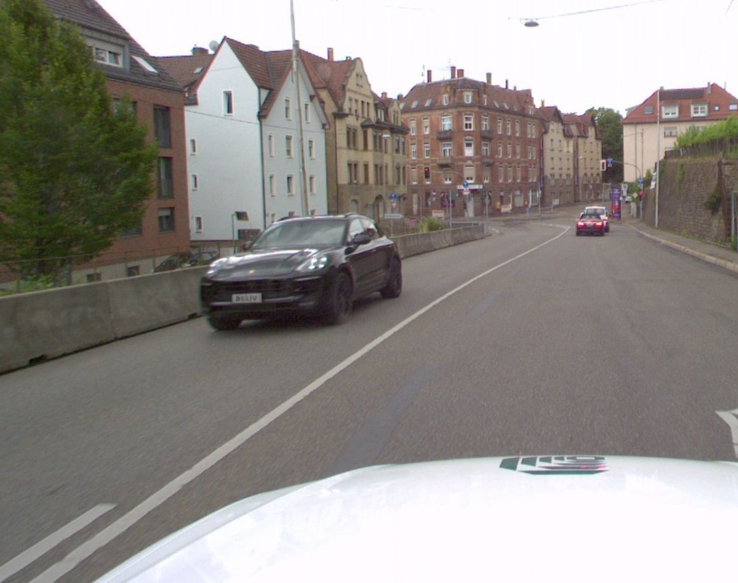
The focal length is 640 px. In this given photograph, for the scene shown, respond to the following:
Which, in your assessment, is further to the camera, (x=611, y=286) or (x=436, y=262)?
(x=436, y=262)

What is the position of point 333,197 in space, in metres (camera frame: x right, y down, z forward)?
(-2.70, -8.48, 60.55)

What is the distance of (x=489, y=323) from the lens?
8893mm

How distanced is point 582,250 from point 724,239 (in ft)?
17.3

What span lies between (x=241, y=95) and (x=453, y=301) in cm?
3968

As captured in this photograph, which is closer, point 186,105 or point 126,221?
point 126,221

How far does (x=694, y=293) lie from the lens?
35.6 feet

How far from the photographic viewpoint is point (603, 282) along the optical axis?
42.2 ft

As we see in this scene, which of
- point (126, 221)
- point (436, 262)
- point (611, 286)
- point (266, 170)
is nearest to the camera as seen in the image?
point (611, 286)

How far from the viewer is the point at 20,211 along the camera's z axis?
15044 mm

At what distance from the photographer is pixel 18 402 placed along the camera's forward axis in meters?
7.05

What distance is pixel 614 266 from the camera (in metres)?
16.2

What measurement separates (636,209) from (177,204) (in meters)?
50.0

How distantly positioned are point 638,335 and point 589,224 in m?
31.8

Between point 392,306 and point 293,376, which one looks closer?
point 293,376

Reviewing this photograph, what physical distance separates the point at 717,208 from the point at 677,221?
11.6m

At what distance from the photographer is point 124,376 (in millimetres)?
7763

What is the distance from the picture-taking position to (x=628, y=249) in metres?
22.8

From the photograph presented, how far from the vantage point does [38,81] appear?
1561 centimetres

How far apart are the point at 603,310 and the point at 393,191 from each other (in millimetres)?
53879

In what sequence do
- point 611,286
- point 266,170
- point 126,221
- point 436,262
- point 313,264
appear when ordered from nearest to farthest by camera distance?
point 313,264 < point 611,286 < point 126,221 < point 436,262 < point 266,170

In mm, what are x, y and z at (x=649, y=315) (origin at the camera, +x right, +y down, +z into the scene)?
(4056, 399, 8781)

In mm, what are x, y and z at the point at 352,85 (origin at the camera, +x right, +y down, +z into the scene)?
(-1256, -18916, 60814)
